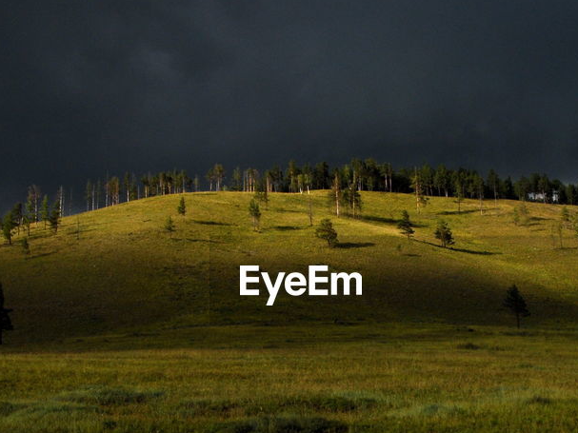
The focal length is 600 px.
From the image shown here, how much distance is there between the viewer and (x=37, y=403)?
25072 millimetres

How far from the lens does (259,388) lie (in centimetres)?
2965

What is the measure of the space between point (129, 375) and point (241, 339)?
28.9 m

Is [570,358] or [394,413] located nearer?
[394,413]

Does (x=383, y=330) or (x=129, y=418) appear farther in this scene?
(x=383, y=330)

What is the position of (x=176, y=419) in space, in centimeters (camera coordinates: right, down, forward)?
(-369, 692, 2067)

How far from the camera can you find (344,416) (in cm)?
2097

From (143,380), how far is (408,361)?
19.8 metres

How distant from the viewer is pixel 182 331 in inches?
2975

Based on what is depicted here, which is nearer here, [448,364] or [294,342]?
[448,364]

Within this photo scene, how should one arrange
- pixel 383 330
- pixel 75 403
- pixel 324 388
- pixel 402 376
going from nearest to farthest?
pixel 75 403, pixel 324 388, pixel 402 376, pixel 383 330

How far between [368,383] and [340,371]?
253 inches

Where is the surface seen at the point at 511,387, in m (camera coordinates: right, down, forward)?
(11.43, 8.84, 28.89)

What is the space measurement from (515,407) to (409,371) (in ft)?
55.6

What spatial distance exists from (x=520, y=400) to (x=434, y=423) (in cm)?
635

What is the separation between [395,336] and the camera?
66.4 meters

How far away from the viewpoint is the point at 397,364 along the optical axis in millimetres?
42585

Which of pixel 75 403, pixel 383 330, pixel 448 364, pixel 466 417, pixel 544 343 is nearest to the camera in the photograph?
pixel 466 417

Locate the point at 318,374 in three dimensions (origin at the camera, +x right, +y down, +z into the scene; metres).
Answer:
(1.95, 10.13, 37.67)

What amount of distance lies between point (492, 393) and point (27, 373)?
2722 centimetres

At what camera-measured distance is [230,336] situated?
2715 inches

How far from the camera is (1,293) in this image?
281 feet

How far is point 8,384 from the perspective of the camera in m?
33.5
